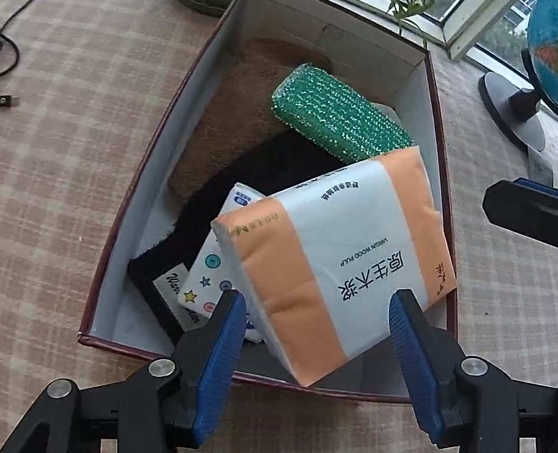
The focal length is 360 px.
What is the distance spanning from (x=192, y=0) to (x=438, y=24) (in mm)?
430

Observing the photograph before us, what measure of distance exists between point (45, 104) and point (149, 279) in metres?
0.190

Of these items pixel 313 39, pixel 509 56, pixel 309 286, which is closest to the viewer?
pixel 309 286

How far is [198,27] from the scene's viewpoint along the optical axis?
1.137 ft

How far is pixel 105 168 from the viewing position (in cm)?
25.6

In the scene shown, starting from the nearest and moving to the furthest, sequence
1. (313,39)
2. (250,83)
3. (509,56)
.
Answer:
(250,83) < (313,39) < (509,56)

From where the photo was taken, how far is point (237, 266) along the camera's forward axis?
0.154m

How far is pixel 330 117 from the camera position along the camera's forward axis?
22.8cm

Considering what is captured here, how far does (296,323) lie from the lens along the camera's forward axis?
0.154 m

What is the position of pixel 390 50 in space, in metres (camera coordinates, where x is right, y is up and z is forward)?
(0.104, 0.169, 0.304)

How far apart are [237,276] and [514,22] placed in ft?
2.116

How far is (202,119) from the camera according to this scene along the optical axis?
10.37 inches

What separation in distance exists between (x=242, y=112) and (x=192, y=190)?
6.8cm

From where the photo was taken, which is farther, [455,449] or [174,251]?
[455,449]

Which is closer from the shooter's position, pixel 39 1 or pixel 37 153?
pixel 37 153

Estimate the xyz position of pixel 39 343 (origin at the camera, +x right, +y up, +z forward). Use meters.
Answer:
(-0.161, -0.079, 0.193)

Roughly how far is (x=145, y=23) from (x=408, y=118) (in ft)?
0.954

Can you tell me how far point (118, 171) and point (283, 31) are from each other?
198mm

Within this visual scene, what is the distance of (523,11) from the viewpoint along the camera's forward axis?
16.52 inches

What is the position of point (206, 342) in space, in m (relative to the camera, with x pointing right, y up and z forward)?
(-0.020, -0.031, 0.092)

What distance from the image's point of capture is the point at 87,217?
23.8cm

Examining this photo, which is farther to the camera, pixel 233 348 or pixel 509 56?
pixel 509 56

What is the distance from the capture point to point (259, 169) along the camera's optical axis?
222mm
